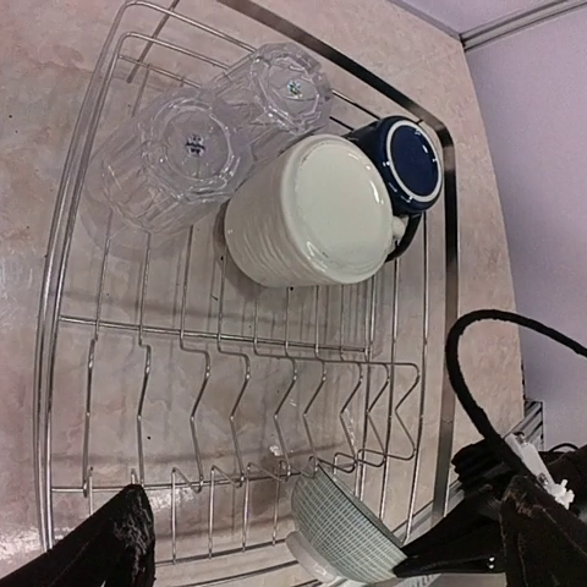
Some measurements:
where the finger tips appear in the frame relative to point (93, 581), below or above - above
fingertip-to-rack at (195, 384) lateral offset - 10 centimeters left
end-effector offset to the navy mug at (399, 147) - 6 centimeters right / 5 centimeters up / 28 centimeters forward
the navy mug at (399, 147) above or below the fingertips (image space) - above
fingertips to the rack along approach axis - 19 centimeters
